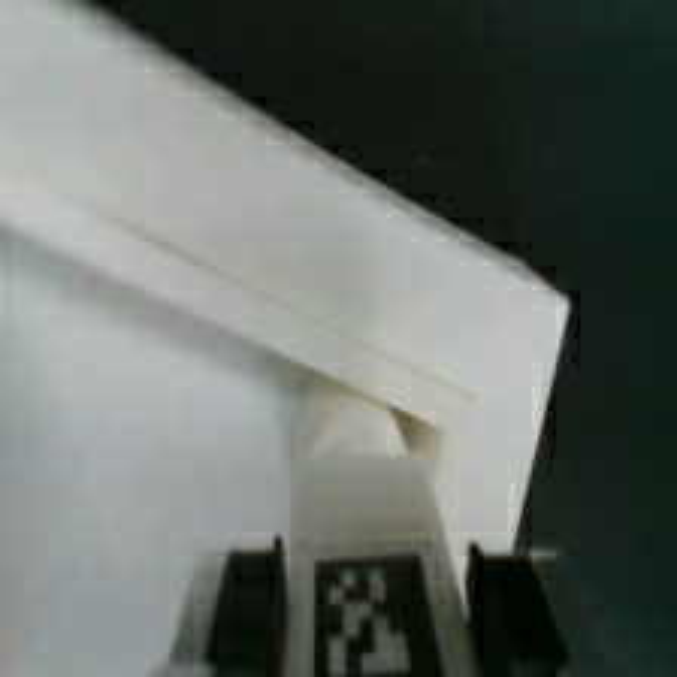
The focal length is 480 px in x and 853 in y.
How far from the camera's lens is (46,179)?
0.11m

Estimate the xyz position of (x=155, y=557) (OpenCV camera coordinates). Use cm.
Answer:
(-6.0, 4.0, 15.3)

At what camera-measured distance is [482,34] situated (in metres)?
0.14

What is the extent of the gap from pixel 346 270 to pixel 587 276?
0.293ft

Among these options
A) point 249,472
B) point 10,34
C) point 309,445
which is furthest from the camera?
point 249,472

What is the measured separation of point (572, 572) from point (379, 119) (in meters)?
0.12

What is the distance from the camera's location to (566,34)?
14.4cm

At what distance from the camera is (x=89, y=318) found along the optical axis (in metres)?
0.14

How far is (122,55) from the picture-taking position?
0.10 m

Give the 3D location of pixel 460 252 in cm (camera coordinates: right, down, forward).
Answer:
(3.0, -1.2, 12.2)

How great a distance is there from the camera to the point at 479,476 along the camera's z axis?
5.27 inches

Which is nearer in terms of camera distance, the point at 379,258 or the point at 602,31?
the point at 379,258

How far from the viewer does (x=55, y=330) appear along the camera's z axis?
0.14 m

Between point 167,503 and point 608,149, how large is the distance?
15.3 cm

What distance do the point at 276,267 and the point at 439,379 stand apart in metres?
0.05

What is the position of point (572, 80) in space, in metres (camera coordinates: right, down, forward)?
(0.070, -0.044, 0.146)

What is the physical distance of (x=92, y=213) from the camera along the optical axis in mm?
108

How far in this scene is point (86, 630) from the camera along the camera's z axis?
0.15m

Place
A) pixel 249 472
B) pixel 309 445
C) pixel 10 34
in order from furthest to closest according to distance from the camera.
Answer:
pixel 249 472 → pixel 309 445 → pixel 10 34

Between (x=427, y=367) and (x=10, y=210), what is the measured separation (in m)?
0.10

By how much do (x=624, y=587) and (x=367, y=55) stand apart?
0.487 feet

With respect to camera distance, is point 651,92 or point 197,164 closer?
point 197,164

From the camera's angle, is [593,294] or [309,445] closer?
[309,445]
